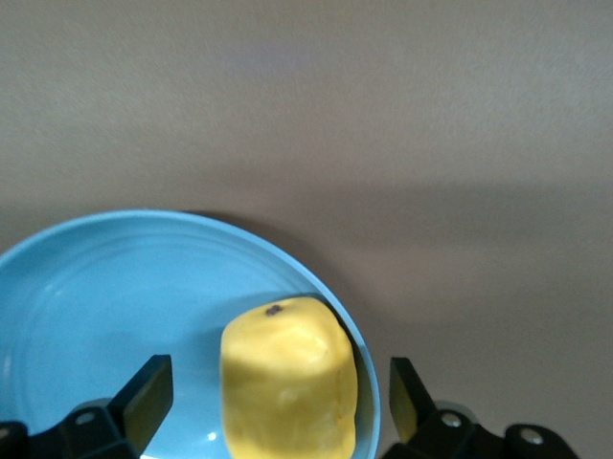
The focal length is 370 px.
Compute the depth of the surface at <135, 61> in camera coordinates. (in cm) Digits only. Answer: 16.5
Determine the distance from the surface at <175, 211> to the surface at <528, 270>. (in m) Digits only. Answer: 0.178
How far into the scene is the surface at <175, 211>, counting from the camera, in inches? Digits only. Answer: 7.0
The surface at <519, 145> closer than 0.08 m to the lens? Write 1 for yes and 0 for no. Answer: 0
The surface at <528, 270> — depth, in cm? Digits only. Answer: 18.7
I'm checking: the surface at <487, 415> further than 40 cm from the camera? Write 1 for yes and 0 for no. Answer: 0
